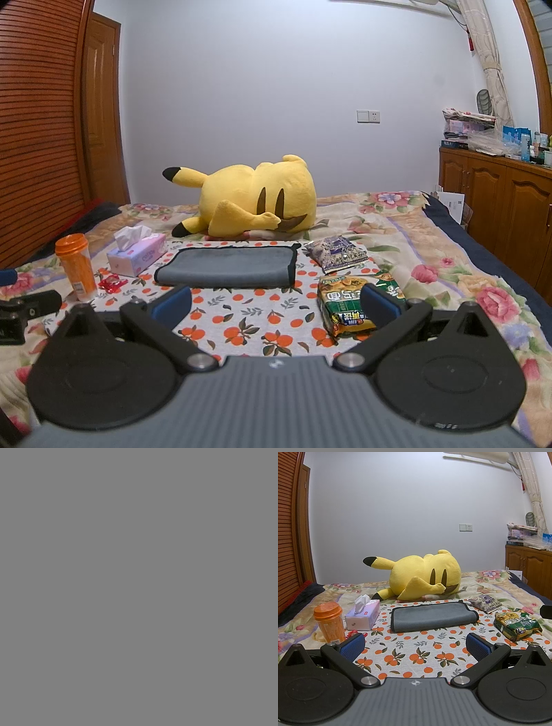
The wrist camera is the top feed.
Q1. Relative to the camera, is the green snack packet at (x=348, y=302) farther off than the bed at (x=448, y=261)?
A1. No.

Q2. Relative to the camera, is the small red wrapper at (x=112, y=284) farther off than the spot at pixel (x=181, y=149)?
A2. No.

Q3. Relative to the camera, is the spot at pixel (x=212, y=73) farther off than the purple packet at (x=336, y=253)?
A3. Yes.

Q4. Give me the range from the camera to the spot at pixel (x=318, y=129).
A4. 67.5 in.

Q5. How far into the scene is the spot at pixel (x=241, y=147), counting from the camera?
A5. 71.2 in.

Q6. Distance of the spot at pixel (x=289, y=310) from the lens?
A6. 16.8 in.

